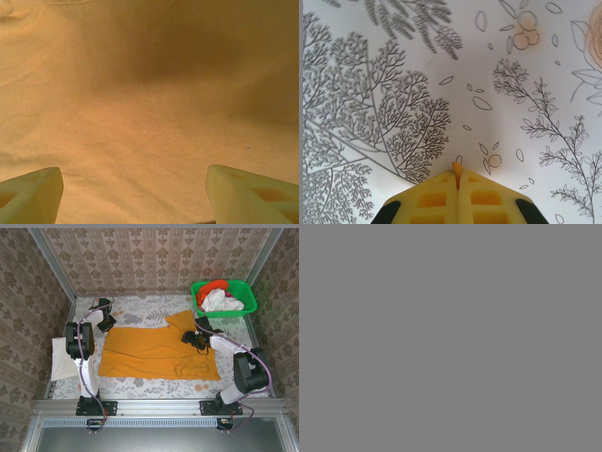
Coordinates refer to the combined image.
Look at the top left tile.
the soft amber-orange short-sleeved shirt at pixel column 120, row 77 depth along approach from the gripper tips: 6.9 centimetres.
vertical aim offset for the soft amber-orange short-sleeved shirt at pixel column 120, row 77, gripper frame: 2.3 centimetres up.
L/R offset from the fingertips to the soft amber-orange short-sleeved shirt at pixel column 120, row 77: 0.9 centimetres to the left.
